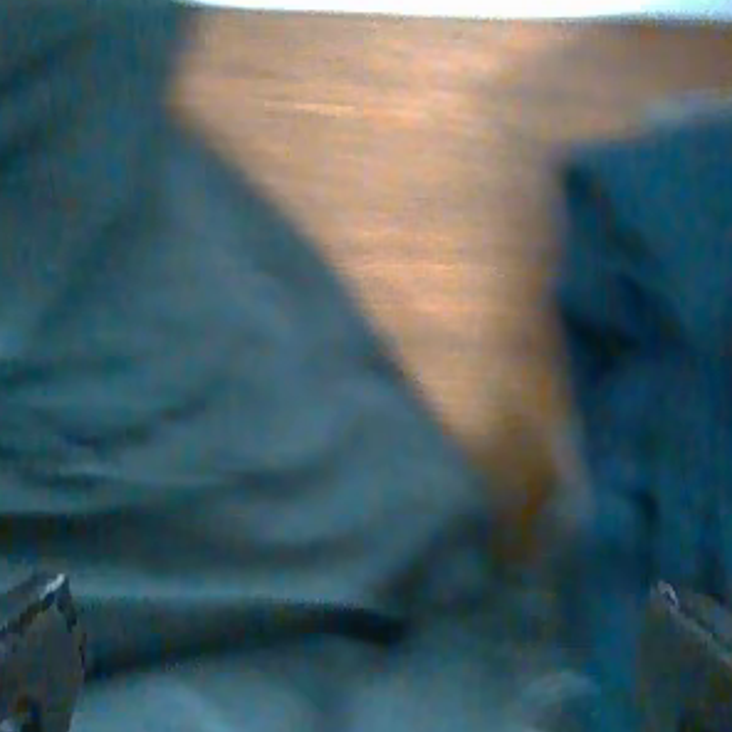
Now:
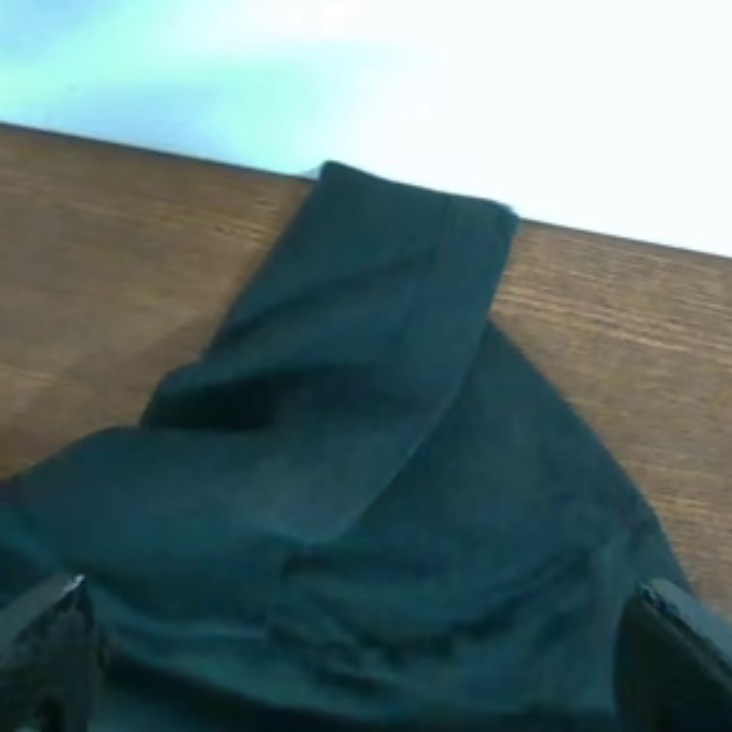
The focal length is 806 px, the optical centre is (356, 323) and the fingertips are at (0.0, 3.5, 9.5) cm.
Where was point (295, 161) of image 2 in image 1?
out of view
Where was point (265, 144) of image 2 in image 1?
out of view
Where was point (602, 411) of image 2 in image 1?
[295, 186]
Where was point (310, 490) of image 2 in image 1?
out of view
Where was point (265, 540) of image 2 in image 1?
out of view
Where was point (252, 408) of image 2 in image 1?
out of view
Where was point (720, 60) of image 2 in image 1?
out of view
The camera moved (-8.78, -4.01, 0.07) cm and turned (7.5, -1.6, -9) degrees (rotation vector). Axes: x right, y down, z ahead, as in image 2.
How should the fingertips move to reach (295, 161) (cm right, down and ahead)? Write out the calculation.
Match in image 1: out of view, so can't triangulate
Depth by eye ≈ 28.1 cm
Right of the camera = (x − centre x) × depth / focal length = (295 − 356) × 28.1 / 806 = -2.1 cm
Down from the camera = (y − centre y) × depth / focal length = (161 − 323) × 28.1 / 806 = -5.6 cm
Offset = (right, down, depth) − fingertips = (-2.1, -5.6, 28.1) − (0.0, 3.5, 9.5) = (-2.1, -9.1, 18.6) cm
Would the fingertips close on that exact spot? no
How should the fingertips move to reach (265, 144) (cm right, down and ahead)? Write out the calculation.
Match in image 1: out of view, so can't triangulate
Depth by eye ≈ 27.5 cm
Right of the camera = (x − centre x) × depth / focal length = (265 − 356) × 27.5 / 806 = -3.1 cm
Down from the camera = (y − centre y) × depth / focal length = (144 − 323) × 27.5 / 806 = -6.1 cm
Offset = (right, down, depth) − fingertips = (-3.1, -6.1, 27.5) − (0.0, 3.5, 9.5) = (-3.1, -9.6, 18.0) cm
Would the fingertips close on that exact spot? no
